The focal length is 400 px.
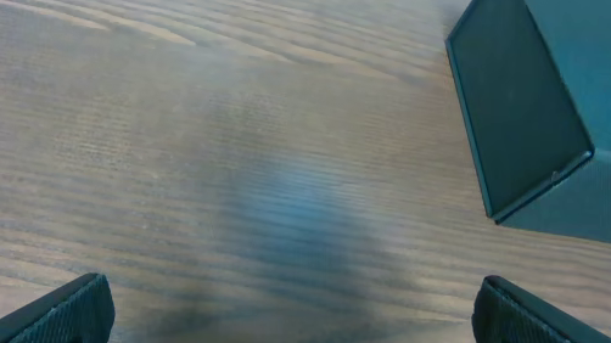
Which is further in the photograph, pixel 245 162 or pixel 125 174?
pixel 245 162

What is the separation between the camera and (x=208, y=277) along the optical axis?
0.20 meters

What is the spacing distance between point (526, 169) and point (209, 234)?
7.23 inches

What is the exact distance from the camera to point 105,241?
194 mm

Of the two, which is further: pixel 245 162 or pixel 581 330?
pixel 245 162

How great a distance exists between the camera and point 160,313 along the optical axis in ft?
0.60

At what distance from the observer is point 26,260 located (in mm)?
180

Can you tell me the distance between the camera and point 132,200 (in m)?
0.21

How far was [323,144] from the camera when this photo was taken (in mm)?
261

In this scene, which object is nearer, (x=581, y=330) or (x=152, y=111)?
(x=581, y=330)

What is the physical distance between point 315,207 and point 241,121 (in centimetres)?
7.5

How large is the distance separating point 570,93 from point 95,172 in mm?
259

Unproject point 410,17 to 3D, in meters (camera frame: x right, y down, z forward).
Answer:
(0.099, -0.145, 0.369)

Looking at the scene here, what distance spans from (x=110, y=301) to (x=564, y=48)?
26.6 cm

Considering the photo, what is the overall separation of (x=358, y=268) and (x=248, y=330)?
6.7 centimetres

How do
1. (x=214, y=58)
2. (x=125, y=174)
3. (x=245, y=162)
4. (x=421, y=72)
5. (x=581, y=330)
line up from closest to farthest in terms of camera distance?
(x=581, y=330) → (x=125, y=174) → (x=245, y=162) → (x=214, y=58) → (x=421, y=72)

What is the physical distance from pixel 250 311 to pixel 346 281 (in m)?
0.05

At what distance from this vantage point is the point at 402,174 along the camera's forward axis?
10.31 inches

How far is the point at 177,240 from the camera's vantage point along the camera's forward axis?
0.20 metres

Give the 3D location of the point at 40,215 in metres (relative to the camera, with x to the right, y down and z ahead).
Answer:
(-0.133, 0.022, 0.192)

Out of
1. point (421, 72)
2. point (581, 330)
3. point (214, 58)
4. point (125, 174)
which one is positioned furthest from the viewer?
point (421, 72)

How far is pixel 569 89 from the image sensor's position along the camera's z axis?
213 mm

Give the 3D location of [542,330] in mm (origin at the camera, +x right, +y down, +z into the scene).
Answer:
(42, 28, 72)
